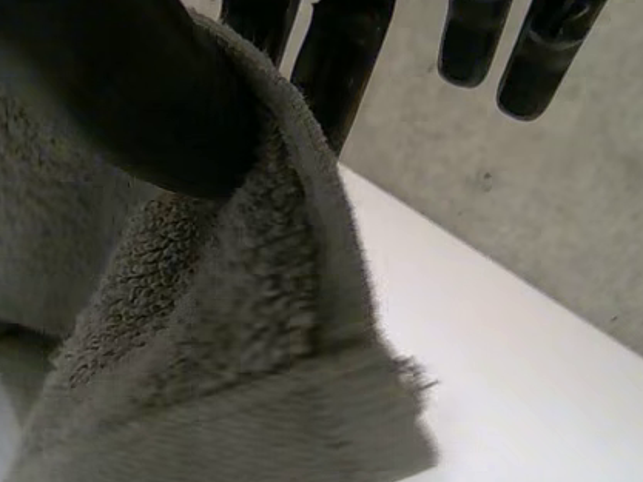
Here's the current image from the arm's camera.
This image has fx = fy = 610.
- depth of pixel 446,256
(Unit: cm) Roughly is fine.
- Around 66 cm
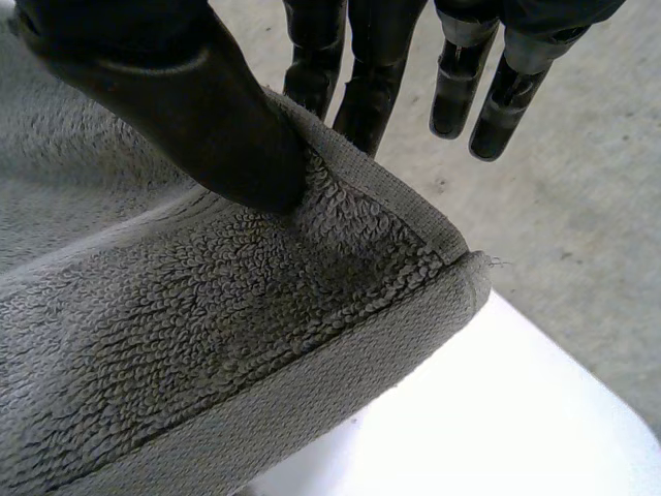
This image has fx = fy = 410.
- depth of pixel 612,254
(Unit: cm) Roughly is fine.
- Around 54 cm
